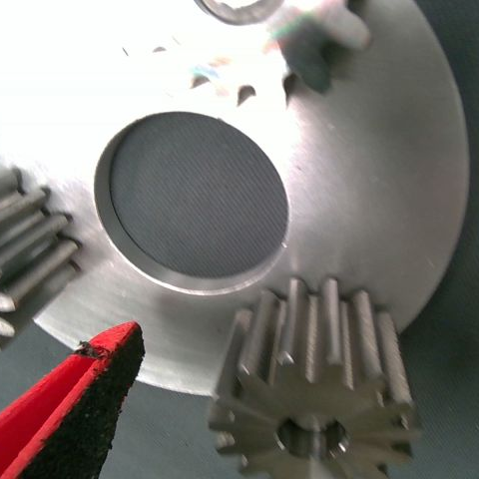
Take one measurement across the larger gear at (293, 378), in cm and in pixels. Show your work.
Real size ~ 4.4 cm
Opposite edges: (219, 378), (406, 378)
Apparent size = 406 - 219 = 187 px
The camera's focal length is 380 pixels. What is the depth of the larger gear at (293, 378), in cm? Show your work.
Depth = focal length * real size / apparent size = 380 * 4.4 / 187 = 8.9 cm
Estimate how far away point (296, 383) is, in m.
0.084
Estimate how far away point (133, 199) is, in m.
0.105
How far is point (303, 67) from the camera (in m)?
0.062
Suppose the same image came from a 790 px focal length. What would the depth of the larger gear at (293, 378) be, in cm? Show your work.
Depth = focal length * real size / apparent size = 790 * 4.4 / 187 = 18.6 cm
